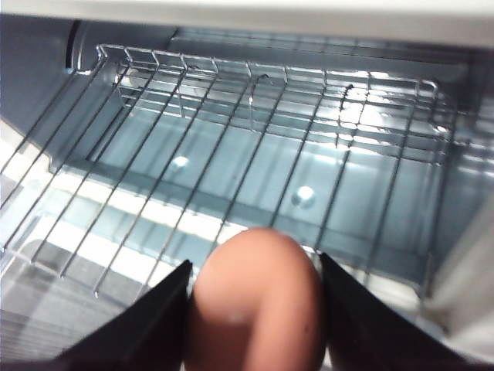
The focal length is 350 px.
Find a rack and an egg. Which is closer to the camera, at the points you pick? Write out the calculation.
Rack: pixel (378, 123), depth ≈ 25.1 cm
Egg: pixel (256, 308), depth ≈ 9.1 cm
Depths: 9.1 < 25.1
Answer: egg
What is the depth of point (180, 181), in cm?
26.6
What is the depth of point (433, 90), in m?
0.25
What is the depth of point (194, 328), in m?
0.10
